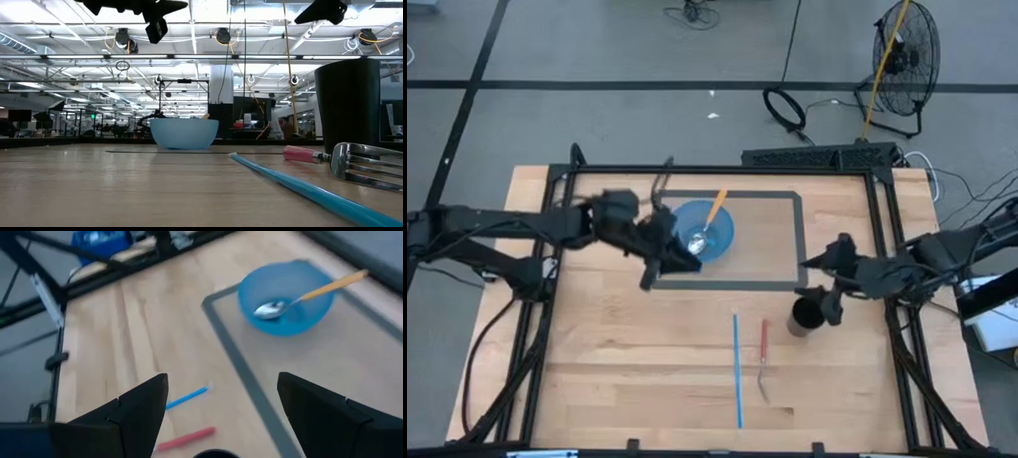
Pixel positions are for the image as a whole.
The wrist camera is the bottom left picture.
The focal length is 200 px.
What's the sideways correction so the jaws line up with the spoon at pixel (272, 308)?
Around 13.4 centimeters to the right.
